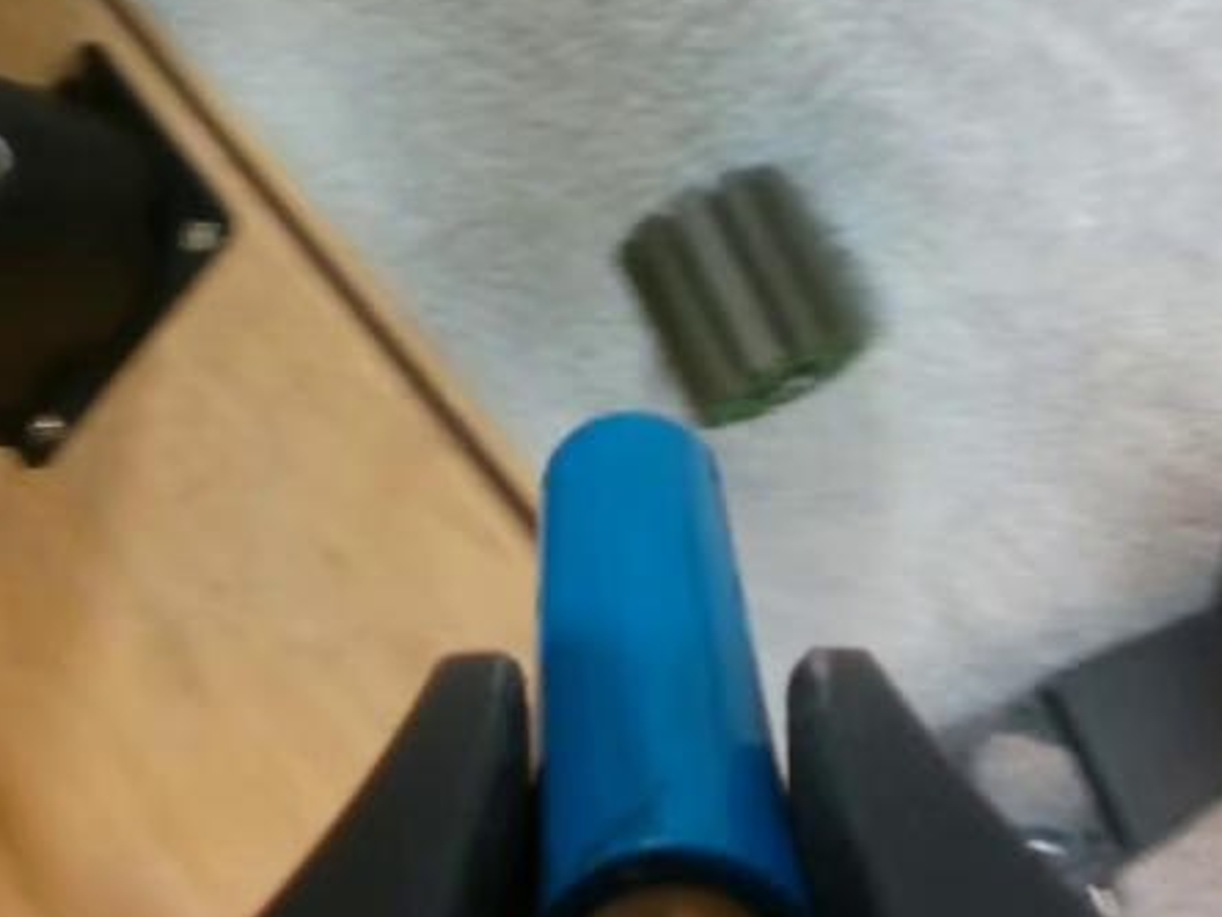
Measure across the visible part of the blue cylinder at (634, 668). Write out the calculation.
Physical span ~ 1.5 cm
Edges: (540, 671), (755, 666)
Span in the image = sqrt((755 - 540)**2 + (671 - 666)**2) = 215 px
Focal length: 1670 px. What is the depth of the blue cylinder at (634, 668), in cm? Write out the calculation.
Distance = focal length * physical span / span in the image = 1670 * 1.5 / 215 = 11.7 cm
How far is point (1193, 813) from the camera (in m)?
0.299
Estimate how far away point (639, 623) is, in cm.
11.9
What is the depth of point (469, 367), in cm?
40.0
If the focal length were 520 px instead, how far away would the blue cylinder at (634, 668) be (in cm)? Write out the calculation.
Distance = focal length * physical span / span in the image = 520 * 1.5 / 215 = 3.6 cm
